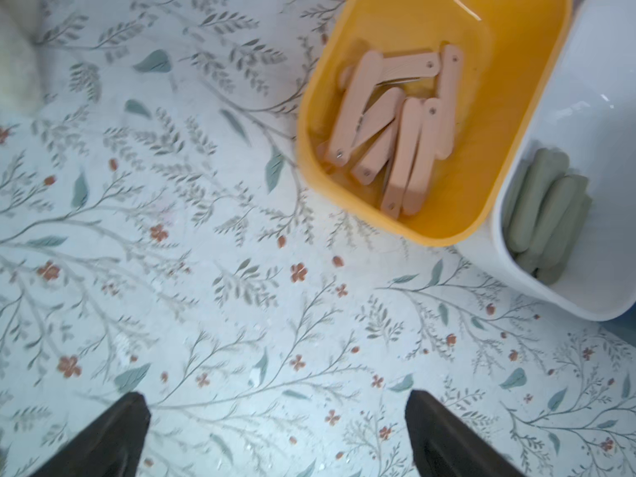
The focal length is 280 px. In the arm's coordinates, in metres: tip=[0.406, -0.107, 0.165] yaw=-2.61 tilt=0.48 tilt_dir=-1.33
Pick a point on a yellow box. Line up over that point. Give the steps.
Yellow box: pixel (510, 35)
Spot straight below the gripper: (258, 306)
Offset right in the image ≈ 0.235 m
Offset up in the image ≈ 0.232 m
Image right, in the arm's axes = (cos(yaw), sin(yaw)) = (cos(-2.61), sin(-2.61)) = (-0.862, -0.507)
Image up, in the arm's axes = (-sin(yaw), cos(yaw)) = (0.507, -0.862)
Move = offset right · image right + offset up · image up = 0.235 · (-0.862, -0.507) + 0.232 · (0.507, -0.862) = (-0.085, -0.319) m
Target = tip + move = (0.406, -0.107) + (-0.085, -0.319) = (0.321, -0.426) m
Length of the move = √((-0.085)² + (-0.319)²) = 0.330 m
Lined up to begin with (within 0.02 m)? 0.330 ≥ 0.02, so no
